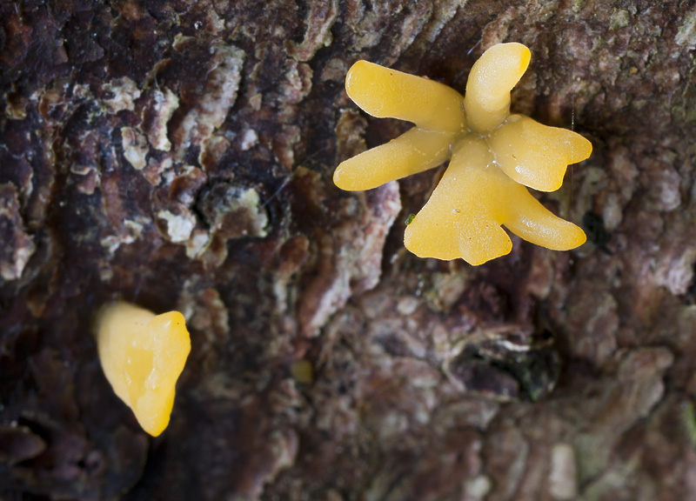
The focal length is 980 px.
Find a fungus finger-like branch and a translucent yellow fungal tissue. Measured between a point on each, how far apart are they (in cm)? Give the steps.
Fungus finger-like branch: at (463, 211), depth: about 4.0 cm
Translucent yellow fungal tissue: at (471, 155), depth: about 4.2 cm
Difference in the image plane: about 0.3 cm
Depth difference = 4.2 - 4.0 = 0.2 cm
Total distance = sqrt(difference in the image plane^2 + depth difference^2) = sqrt(0.3^2 + 0.2^2) = 0.4 cm
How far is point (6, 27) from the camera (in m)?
0.041
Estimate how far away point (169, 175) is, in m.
0.044
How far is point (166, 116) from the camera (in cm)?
4.3
